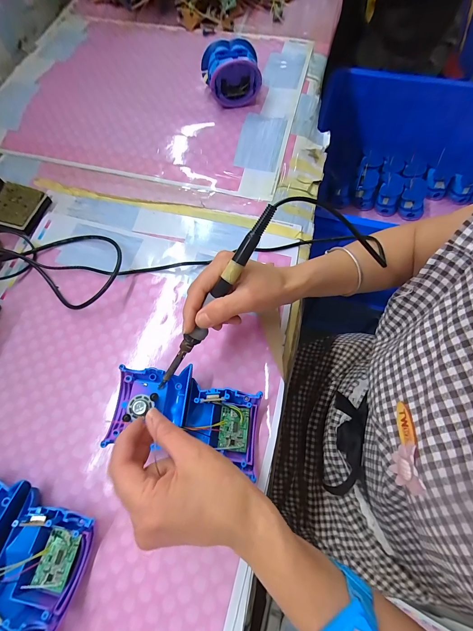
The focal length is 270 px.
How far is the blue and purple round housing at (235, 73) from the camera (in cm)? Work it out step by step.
Opposite edges: (231, 38), (231, 107)
Actual size parallel to the image plane ≈ 11.2 cm
Size in pixels = 107 − 38 = 69 px
Depth = focal length × actual size ÷ size in pixels = 270 × 11.2 ÷ 69 = 43.8 cm
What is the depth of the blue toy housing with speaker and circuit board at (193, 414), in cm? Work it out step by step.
Opposite edges: (117, 400), (256, 432)
Actual size parallel to the image plane ≈ 15.1 cm
Size in pixels = √((256 − 117)² + (432 − 400)²) = 143 px
Depth = focal length × actual size ÷ size in pixels = 270 × 15.1 ÷ 143 = 28.5 cm
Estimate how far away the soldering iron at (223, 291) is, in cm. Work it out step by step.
Opposite edges: (268, 204), (163, 386)
Actual size parallel to the image plane ≈ 20.0 cm
Size in pixels = √((268 − 163)² + (386 − 204)²) = 210 px
Depth = focal length × actual size ÷ size in pixels = 270 × 20.0 ÷ 210 = 25.7 cm
